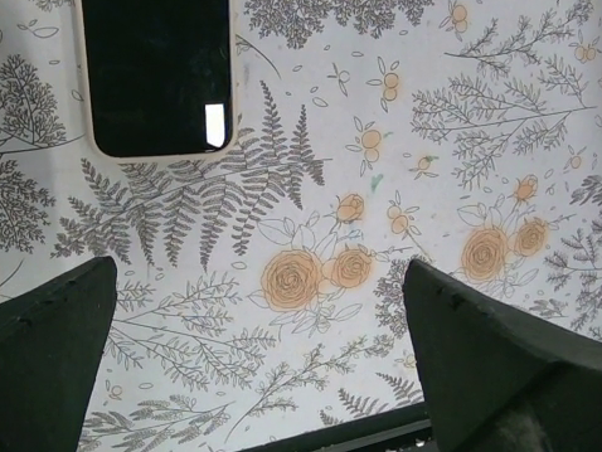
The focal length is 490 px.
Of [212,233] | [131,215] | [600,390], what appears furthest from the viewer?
[212,233]

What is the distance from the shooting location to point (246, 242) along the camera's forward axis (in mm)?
287

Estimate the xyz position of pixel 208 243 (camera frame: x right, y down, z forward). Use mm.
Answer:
(-53, 10, 279)

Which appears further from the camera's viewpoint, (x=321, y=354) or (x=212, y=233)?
(x=321, y=354)

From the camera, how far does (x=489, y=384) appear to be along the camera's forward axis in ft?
0.316

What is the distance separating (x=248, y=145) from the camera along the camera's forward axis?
273mm

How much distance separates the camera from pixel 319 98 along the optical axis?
282 mm

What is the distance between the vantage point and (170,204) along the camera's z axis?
264 millimetres

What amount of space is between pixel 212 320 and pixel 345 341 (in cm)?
9.4

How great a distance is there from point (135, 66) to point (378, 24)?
0.467 feet

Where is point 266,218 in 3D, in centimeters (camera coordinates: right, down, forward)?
(-2.1, -0.5, 28.9)

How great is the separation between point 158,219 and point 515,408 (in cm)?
21.4

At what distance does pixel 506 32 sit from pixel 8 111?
298mm

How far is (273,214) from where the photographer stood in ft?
0.950

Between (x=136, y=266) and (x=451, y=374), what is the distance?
0.197 m

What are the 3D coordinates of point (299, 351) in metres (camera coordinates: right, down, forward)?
(-0.002, 0.081, 0.322)

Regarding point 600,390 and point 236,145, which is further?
point 236,145

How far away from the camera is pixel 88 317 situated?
12.3 centimetres

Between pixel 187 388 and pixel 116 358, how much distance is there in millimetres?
48

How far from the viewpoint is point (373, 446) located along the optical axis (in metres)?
0.369

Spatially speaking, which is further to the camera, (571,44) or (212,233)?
(571,44)

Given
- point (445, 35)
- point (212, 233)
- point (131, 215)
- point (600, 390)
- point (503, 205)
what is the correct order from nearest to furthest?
point (600, 390)
point (131, 215)
point (212, 233)
point (445, 35)
point (503, 205)

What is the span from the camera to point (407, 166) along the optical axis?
0.317m
